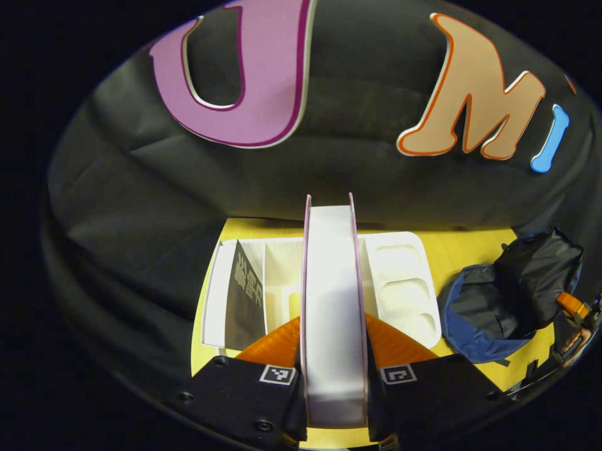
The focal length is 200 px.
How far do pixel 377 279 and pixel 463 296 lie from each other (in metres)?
0.309

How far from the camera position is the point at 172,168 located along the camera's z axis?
0.317 m

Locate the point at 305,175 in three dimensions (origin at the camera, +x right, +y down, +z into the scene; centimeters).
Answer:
(0.6, -10.0, 34.5)

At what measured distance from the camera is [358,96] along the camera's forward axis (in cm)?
20.2

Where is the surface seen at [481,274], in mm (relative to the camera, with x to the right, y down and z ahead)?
(467, 150, 351)

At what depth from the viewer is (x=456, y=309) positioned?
327mm

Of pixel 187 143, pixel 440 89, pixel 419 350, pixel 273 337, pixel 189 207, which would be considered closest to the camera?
pixel 419 350

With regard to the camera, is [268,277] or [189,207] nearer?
[268,277]

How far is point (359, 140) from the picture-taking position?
26.5 centimetres

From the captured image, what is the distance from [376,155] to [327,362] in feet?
1.029

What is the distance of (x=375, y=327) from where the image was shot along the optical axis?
101 millimetres

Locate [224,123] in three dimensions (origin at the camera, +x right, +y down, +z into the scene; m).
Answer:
(-0.110, -0.154, 0.224)

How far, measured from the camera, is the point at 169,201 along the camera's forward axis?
1.283ft

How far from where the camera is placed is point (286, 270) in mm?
381

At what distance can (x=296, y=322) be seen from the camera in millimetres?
118

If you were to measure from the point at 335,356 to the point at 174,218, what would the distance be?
0.498 meters

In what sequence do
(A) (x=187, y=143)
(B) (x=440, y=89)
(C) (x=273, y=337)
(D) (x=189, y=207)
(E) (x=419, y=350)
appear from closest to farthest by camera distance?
(E) (x=419, y=350) → (C) (x=273, y=337) → (B) (x=440, y=89) → (A) (x=187, y=143) → (D) (x=189, y=207)

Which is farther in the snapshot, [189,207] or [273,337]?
[189,207]

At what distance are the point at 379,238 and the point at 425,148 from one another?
0.616 ft

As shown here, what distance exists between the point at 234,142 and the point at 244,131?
3.3cm

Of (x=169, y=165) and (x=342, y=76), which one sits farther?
(x=169, y=165)

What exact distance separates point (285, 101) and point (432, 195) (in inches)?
14.54

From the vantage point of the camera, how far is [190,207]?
0.431m
